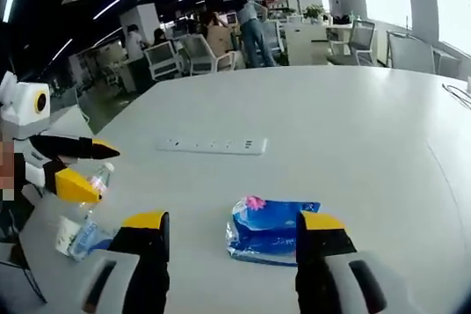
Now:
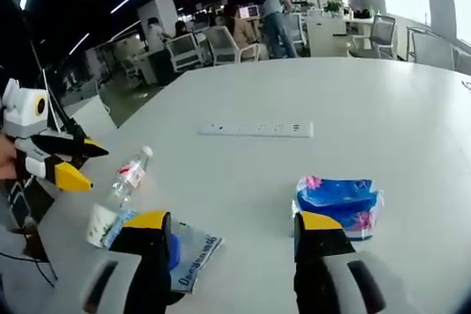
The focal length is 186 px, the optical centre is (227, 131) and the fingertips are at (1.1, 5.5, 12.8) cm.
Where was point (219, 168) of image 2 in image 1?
[170, 185]
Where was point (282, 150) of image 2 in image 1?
[231, 168]
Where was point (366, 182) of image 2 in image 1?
[314, 205]
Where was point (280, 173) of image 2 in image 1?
[225, 192]
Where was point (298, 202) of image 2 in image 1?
[234, 225]
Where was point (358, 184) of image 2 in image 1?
[305, 206]
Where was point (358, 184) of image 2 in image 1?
[304, 206]
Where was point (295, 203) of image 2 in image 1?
[231, 226]
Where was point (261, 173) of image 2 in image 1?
[207, 192]
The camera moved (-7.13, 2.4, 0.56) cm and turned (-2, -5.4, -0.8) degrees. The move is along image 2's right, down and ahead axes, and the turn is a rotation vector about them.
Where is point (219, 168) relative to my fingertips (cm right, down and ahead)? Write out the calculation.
Match in image 1: (170, 185)
Lens distortion: too large to triangulate
Depth by eye ≈ 38.2 cm
Right of the camera ≈ -1.6 cm
Down from the camera ≈ 7.8 cm
From the fingertips = (right, down, depth) - fingertips = (-1.6, 7.8, 38.2) - (1.1, 5.5, 12.8) = (-2.7, 2.3, 25.4) cm
Between the fingers? no
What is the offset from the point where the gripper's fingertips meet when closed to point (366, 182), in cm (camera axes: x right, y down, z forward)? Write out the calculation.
Match in image 1: (314, 205)
Lens distortion: too large to triangulate
Depth by eye ≈ 23.0 cm
Right of the camera ≈ 22.7 cm
Down from the camera ≈ 8.3 cm
From the fingertips = (right, down, depth) - fingertips = (22.7, 8.3, 23.0) - (1.1, 5.5, 12.8) = (21.6, 2.8, 10.2) cm
Between the fingers? no
